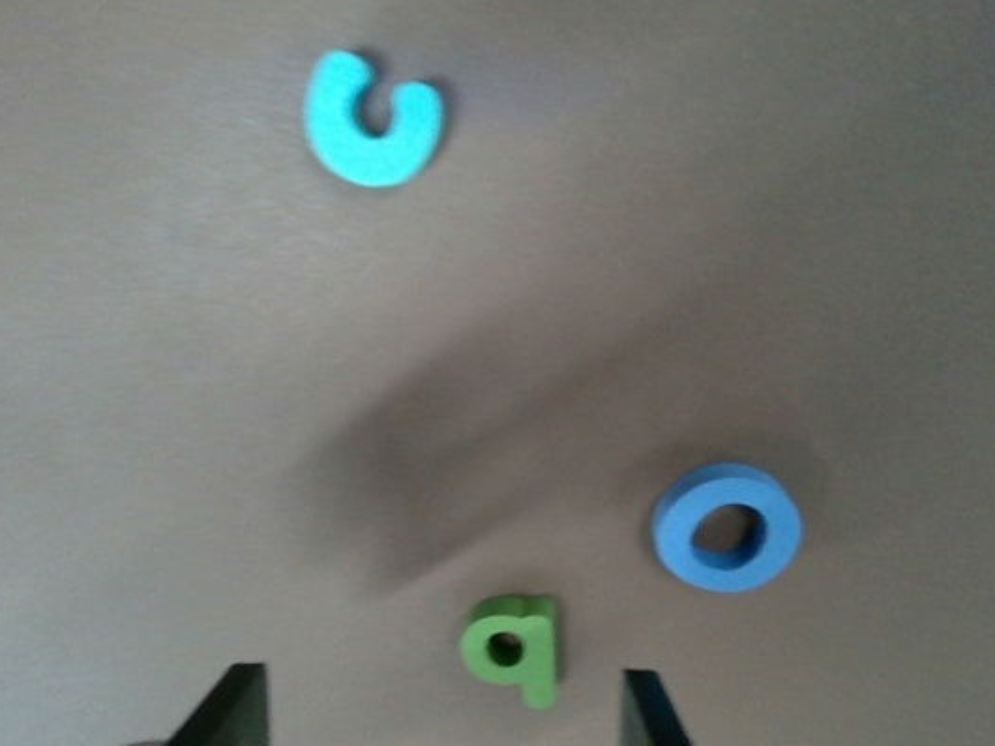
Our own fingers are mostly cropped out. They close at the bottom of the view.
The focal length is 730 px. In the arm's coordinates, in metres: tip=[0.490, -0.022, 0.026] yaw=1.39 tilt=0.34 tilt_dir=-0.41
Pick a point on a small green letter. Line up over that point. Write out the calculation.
Small green letter: pixel (510, 638)
Going straight down, the gripper lands at: (458, 628)
Gap right in the picture ≈ 0.013 m
Gap up in the picture ≈ -0.007 m
Picture right, in the arm's axes = (cos(yaw), sin(yaw)) = (cos(1.39), sin(1.39)) = (0.180, 0.984)
Picture up, in the arm's axes = (-sin(yaw), cos(yaw)) = (-0.984, 0.180)
Move = gap right × picture right + gap up × picture up = 0.013 × (0.180, 0.984) + (-0.007) × (-0.984, 0.180) = (0.009, 0.012) m
Target = tip + move = (0.490, -0.022) + (0.009, 0.012) = (0.499, -0.010) m
Distance to move = √(0.009² + 0.012²) = 0.015 m
Lined up to begin with (within 0.02 m)? 0.015 < 0.02, so yes
